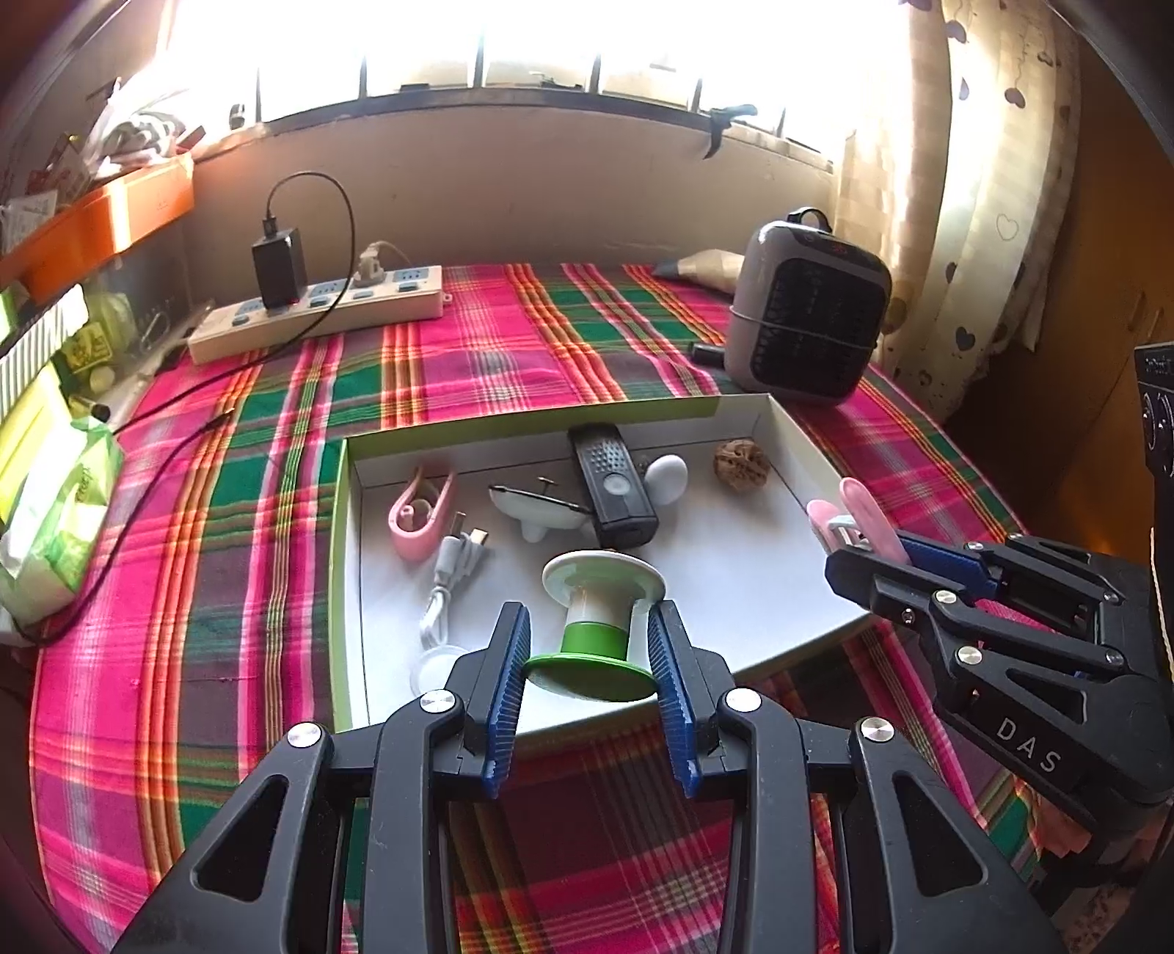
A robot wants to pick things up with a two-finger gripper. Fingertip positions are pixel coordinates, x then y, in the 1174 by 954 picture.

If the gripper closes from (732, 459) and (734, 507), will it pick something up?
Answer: Yes

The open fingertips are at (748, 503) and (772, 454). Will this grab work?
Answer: No

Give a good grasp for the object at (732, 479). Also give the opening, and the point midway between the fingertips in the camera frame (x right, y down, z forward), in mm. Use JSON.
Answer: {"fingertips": [[699, 462], [767, 502]], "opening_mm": 44, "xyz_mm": [80, -9, 239]}

